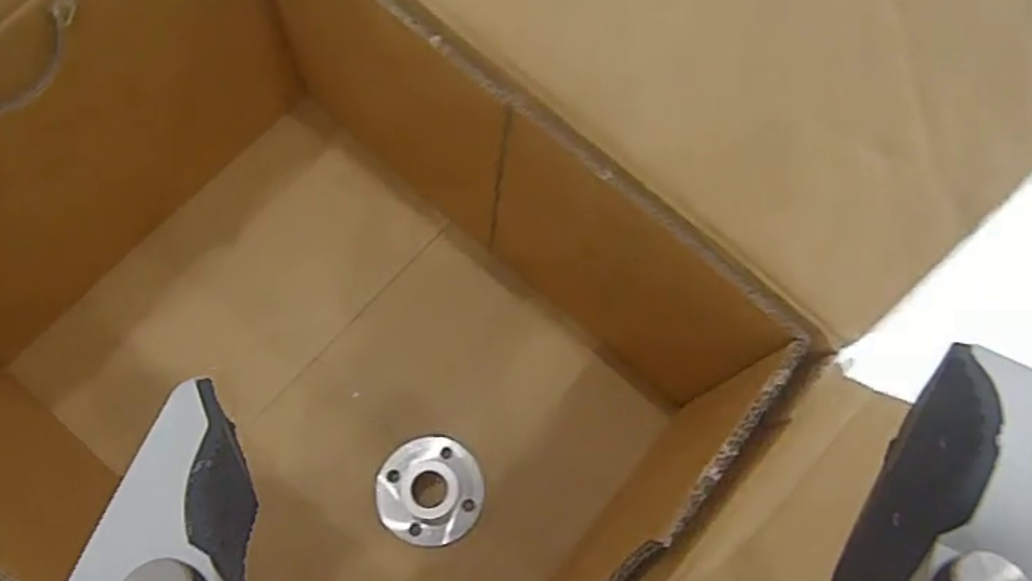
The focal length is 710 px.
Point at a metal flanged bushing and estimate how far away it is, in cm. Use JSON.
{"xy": [430, 486], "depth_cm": 37.6}
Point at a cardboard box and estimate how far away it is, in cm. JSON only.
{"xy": [543, 89], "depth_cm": 26.0}
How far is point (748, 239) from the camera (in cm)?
25.1
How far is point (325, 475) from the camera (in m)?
0.37
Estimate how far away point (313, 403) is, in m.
0.38
